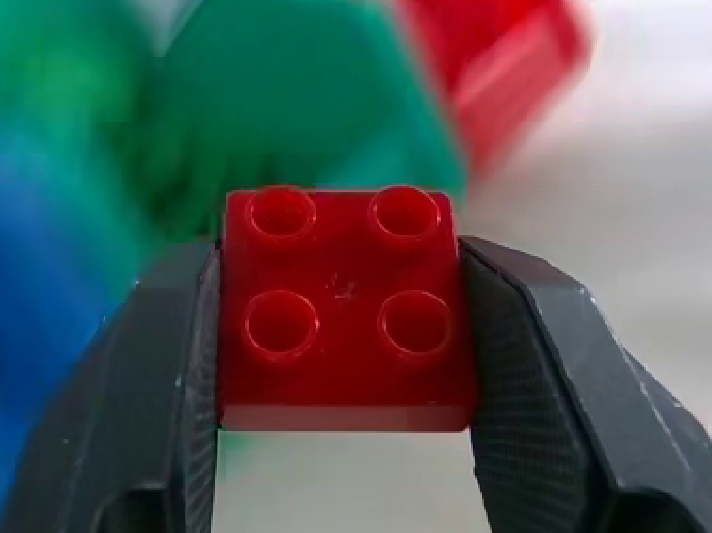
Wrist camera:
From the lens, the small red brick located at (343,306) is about 3.9 inches away.
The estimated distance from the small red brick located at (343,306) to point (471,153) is 5.6 inches.
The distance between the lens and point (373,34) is 8.2 inches.
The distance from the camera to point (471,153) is 9.0 inches.
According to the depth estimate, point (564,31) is 11.7 inches from the camera.
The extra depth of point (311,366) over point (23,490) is 1.3 inches.
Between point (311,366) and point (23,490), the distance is 1.6 inches.
